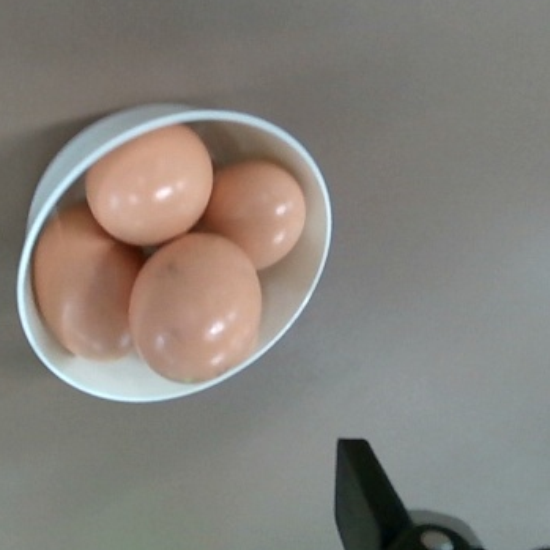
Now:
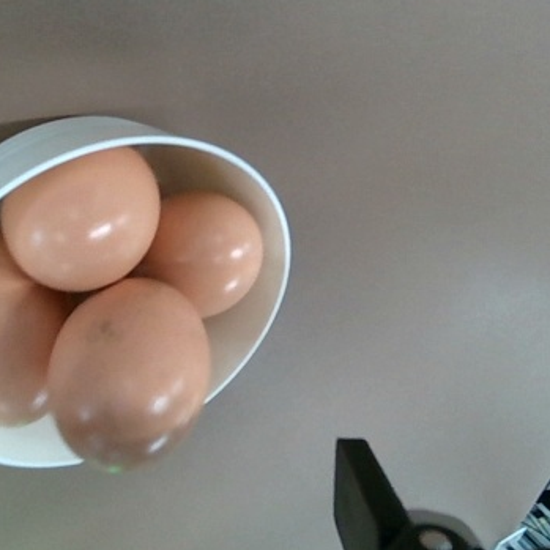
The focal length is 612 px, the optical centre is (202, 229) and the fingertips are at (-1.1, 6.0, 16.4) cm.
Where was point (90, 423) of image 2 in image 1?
[163, 344]
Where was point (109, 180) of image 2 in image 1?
[168, 152]
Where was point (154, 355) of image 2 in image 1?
[211, 285]
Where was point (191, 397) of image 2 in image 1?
[244, 324]
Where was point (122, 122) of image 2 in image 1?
[178, 106]
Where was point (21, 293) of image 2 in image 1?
[105, 251]
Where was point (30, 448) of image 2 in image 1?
[122, 382]
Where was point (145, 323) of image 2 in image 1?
[203, 263]
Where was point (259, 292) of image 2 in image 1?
[306, 247]
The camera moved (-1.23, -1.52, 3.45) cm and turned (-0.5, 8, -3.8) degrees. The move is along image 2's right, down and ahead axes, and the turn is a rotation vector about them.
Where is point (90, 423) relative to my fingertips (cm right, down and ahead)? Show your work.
Match in image 1: (163, 344)
Lens distortion: small
Without the rotation = (163, 344) rotated by (0.5, -8, 3.8) degrees = (68, 335)
Disparity in y = 335 - 423 = -88 px
Pixels from centre = 335 - 229 = 106 px
Depth = (focal length * move down - pixels from centre * move ahead) / disparity = (612 * (-1.52) - 106 * 3.45) / (-88) = (-930.24 - 365.7) / (-88) = -1295.94 / (-88) = 14.7 cm
Right of the camera = (x - centre x) * depth / focal length = (90 - 202) * 14.7 / 612 = -2.7 cm
Down from the camera = (y - centre y) * depth / focal length = (423 - 229) * 14.7 / 612 = 4.7 cm
From the fingertips = (right, down, depth) - fingertips = (-2.7, 4.7, 14.7) - (-1.1, 6.0, 16.4) = (-1.6, -1.3, -1.7) cm
Between the fingers? maybe
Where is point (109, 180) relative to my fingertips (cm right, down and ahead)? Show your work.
Match in image 1: (168, 152)
Lens distortion: small
Without the rotation = (168, 152) rotated by (0.5, -8, 3.8) degrees = (87, 140)
Disparity in y = 140 - 180 = -40 px
Pixels from centre = 140 - 229 = -89 px
Depth = (focal length * move down - pixels from centre * move ahead) / disparity = (612 * (-1.52) - (-89) * 3.45) / (-40) = (-930.24 - (-307.05)) / (-40) = -623.19 / (-40) = 15.6 cm
Right of the camera = (x - centre x) * depth / focal length = (109 - 202) * 15.6 / 612 = -2.4 cm
Down from the camera = (y - centre y) * depth / focal length = (180 - 229) * 15.6 / 612 = -1.2 cm
From the fingertips = (right, down, depth) - fingertips = (-2.4, -1.2, 15.6) - (-1.1, 6.0, 16.4) = (-1.3, -7.2, -0.8) cm
Between the fingers? no
